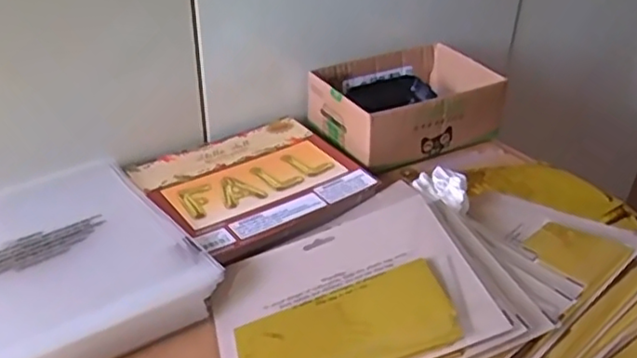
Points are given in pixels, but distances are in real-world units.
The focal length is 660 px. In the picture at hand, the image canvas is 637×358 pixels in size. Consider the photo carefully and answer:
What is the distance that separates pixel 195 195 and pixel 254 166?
0.247 ft

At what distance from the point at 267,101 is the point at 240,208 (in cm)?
22.4

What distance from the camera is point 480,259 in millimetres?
510

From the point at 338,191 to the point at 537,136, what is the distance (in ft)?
4.122

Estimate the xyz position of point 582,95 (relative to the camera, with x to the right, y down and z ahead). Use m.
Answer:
(0.664, -0.210, 1.644)

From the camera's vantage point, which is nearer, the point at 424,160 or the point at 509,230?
the point at 509,230

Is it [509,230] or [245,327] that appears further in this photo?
[509,230]

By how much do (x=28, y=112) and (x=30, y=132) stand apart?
0.069ft

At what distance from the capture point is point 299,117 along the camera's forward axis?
78.2 centimetres

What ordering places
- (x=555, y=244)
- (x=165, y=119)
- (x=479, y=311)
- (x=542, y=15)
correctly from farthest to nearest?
(x=542, y=15)
(x=165, y=119)
(x=555, y=244)
(x=479, y=311)

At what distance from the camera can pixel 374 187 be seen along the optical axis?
63.9 cm

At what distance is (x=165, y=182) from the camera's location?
0.643 metres

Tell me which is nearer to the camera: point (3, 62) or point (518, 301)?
point (518, 301)

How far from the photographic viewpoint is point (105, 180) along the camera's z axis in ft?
2.045

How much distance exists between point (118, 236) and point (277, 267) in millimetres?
139

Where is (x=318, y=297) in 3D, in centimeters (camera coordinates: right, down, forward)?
(0.0, 8.9, 49.2)

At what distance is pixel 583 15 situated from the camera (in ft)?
4.754

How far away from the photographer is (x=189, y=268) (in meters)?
0.517

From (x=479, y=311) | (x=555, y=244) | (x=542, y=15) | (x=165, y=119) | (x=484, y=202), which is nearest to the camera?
(x=479, y=311)

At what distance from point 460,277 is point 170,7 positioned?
388mm

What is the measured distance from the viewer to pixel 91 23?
653 millimetres

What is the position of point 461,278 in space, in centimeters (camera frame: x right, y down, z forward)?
(10.5, 7.3, 47.9)

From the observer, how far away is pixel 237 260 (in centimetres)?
55.0
